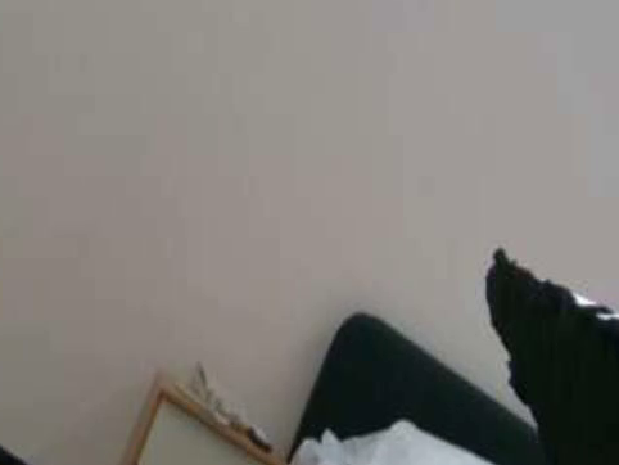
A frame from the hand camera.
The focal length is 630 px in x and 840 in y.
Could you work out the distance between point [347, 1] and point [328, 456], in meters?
The estimated distance from point [328, 456] to point [347, 1] is 1.019m.
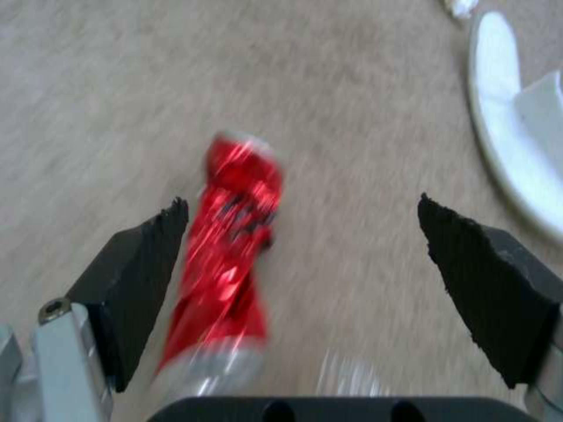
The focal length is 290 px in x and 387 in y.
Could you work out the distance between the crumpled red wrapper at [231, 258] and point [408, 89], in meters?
The estimated distance from point [408, 89] to the crumpled red wrapper at [231, 258] is 0.271m.
